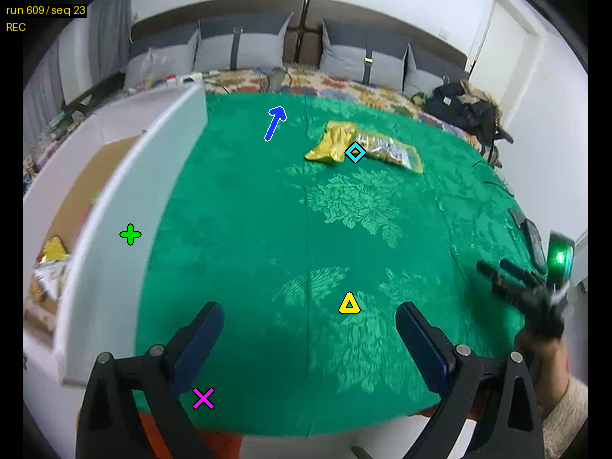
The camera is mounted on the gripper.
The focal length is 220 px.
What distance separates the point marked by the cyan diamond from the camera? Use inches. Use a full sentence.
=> Measured from the camera, the point marked by the cyan diamond is 14.2 inches away.
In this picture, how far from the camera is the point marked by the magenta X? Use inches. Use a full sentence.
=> The range from the camera to the point marked by the magenta X is 5.7 inches.
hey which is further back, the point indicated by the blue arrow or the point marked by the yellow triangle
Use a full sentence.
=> Between the point marked by the yellow triangle and the point indicated by the blue arrow, the one that lies farther from the camera is the point indicated by the blue arrow.
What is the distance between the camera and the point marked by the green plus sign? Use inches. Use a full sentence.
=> The photo places the point marked by the green plus sign at a depth of 6.5 inches.
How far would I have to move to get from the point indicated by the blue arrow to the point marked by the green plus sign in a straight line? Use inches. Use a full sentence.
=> Measured in 3D, the distance from the point indicated by the blue arrow to the point marked by the green plus sign is 17.3 inches.
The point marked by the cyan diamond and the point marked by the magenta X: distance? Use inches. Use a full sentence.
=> From the point marked by the cyan diamond to the point marked by the magenta X it is 16.3 inches.
